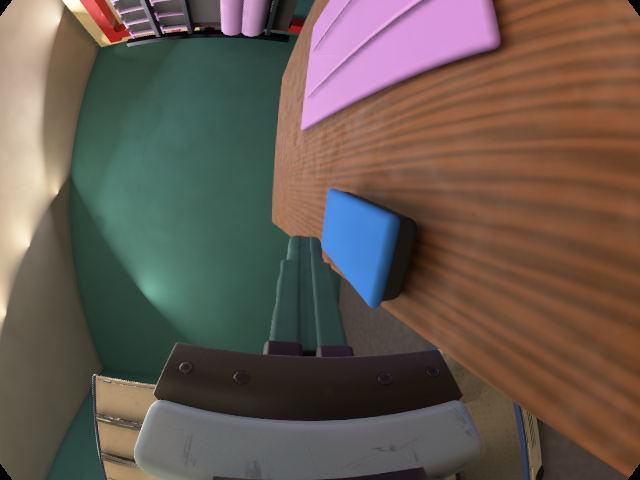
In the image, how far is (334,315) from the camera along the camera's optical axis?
0.090m

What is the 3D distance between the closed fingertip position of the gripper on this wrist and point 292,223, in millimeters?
465

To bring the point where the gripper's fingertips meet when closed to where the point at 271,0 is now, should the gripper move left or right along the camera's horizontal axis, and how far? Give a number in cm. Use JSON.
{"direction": "left", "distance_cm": 26.9}

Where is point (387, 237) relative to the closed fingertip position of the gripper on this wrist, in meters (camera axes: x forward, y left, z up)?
(-0.011, -0.057, 0.006)

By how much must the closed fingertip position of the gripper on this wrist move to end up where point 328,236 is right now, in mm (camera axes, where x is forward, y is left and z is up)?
(96, -21, 9)

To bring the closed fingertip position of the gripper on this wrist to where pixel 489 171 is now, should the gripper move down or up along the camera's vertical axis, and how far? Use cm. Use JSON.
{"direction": "up", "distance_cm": 4.4}

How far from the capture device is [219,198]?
1.730 metres

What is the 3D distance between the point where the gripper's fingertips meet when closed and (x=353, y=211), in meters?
0.061

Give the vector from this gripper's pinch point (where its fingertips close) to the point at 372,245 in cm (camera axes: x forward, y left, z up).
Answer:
(0.5, -5.0, 0.1)

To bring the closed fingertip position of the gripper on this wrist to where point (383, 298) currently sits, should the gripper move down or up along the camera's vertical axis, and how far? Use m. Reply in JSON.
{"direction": "down", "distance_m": 0.041}

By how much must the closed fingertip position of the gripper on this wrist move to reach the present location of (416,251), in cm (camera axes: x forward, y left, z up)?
(0.5, -8.6, -0.4)

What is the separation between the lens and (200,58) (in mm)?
1433

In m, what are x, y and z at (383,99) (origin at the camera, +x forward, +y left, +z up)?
(0.205, -0.065, 0.143)

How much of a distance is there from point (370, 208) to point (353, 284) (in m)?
0.069

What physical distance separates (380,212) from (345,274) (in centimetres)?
7.7

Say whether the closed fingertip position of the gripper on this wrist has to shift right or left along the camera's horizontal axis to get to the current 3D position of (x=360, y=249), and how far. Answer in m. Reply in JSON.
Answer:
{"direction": "right", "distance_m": 0.044}

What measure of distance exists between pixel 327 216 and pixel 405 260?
12.0cm

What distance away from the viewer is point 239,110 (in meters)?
1.649

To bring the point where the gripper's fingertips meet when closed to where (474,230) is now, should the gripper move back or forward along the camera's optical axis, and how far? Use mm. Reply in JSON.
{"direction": "back", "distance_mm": 48}

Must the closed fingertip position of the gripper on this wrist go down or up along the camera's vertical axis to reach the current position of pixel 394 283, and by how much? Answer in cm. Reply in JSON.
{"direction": "down", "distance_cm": 2.9}
